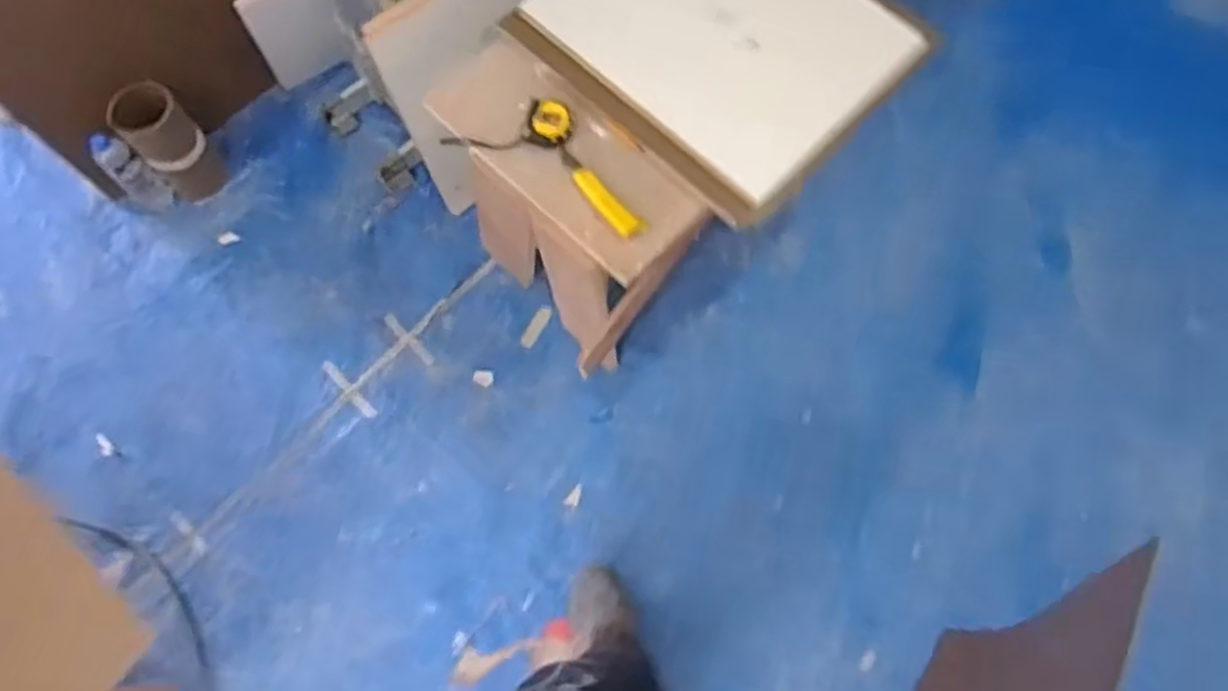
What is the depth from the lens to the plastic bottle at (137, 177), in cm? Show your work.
Opposite edges: (93, 135), (166, 209)
Real span parallel to the image plane ~ 21.0 cm
Span in pixels = sqrt((166 - 93)**2 + (209 - 135)**2) = 104 px
Focal length ~ 770 px
Depth = focal length * real span / span in pixels = 770 * 21.0 / 104 = 155.5 cm
